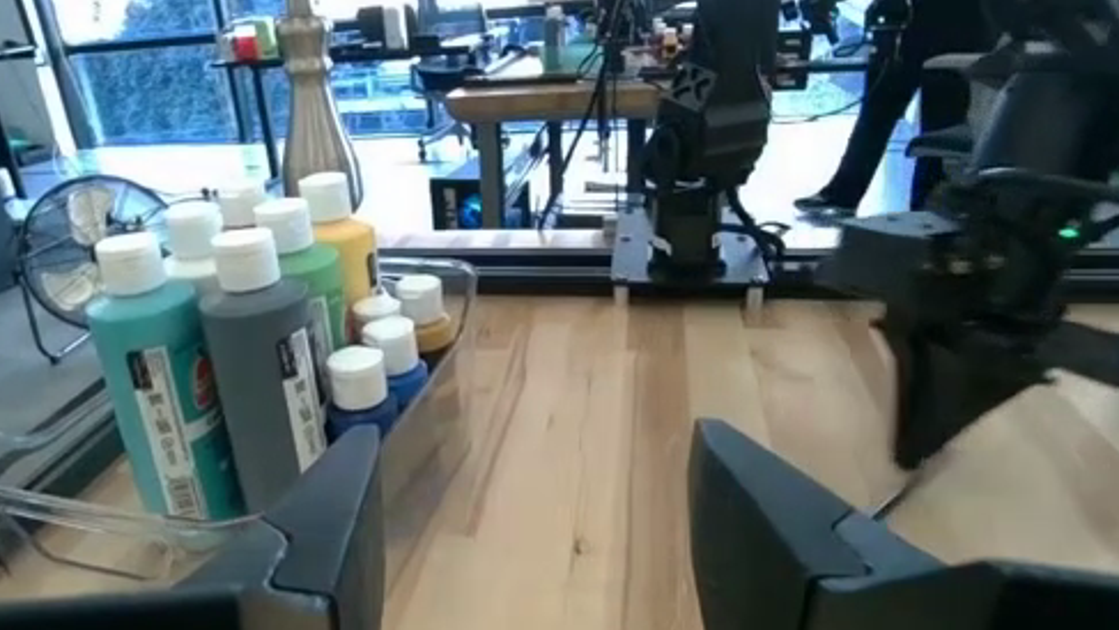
need width of the white cap @ (x=357, y=364)
Answer: 2.7 cm
Along the viewing direction, how far away is the white cap @ (x=357, y=364)?
Answer: 35.0 cm
